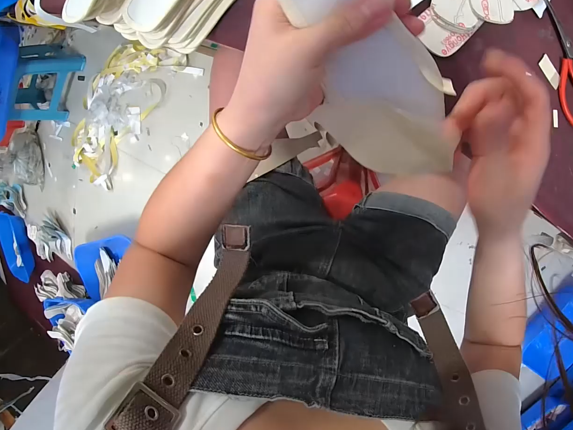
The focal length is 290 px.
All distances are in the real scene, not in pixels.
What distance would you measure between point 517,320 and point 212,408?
307 mm

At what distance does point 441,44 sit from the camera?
0.811 ft

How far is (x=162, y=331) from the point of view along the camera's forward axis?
0.18 m

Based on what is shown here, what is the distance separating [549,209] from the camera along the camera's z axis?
303 millimetres

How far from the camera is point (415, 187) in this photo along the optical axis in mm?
406

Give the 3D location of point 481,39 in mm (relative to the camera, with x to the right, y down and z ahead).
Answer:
(222, -211, 233)

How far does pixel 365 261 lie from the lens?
0.37 meters

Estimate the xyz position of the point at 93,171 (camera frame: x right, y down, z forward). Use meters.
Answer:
(-0.989, -0.215, 1.211)

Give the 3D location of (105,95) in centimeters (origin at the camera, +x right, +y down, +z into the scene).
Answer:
(-83.7, -52.8, 102.9)

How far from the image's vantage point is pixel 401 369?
0.18 metres

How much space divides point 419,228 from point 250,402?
36.0cm

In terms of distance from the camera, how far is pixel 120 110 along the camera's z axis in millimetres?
1099

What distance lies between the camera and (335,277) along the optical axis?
0.34 m

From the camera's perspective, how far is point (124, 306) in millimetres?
185

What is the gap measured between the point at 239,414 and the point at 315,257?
23.3 centimetres
